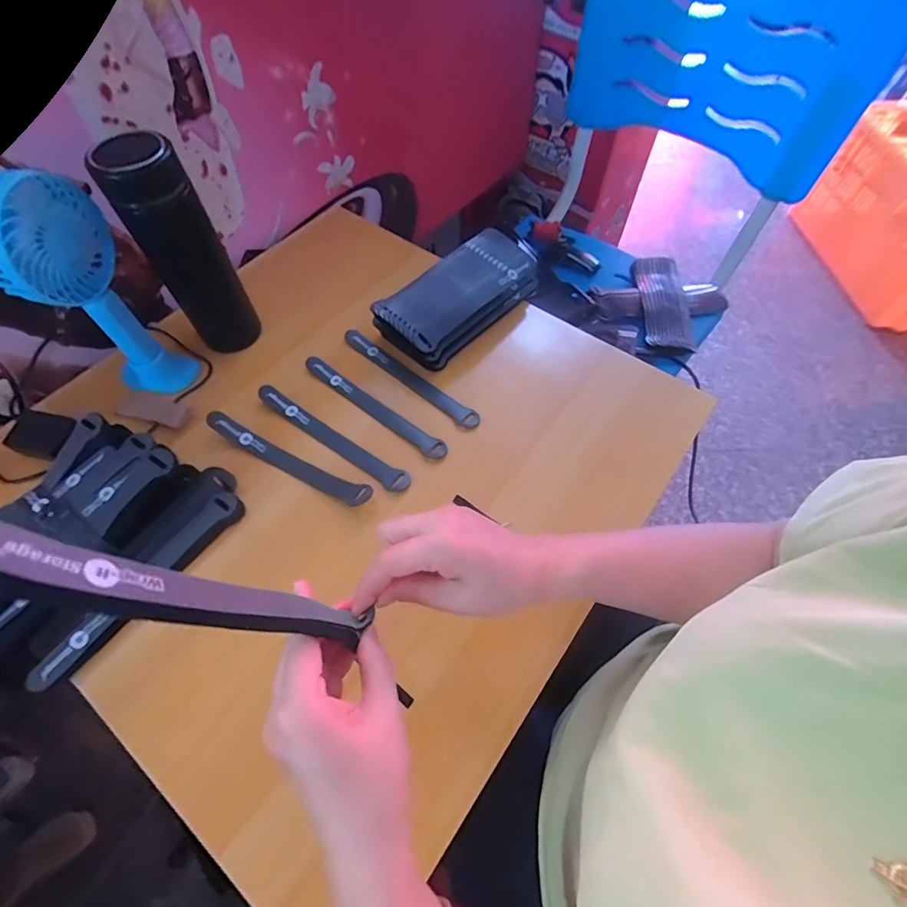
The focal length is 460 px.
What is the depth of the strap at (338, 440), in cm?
47.9
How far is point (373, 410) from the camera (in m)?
0.494
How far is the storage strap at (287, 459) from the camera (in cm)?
45.9
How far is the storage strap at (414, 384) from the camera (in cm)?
52.2
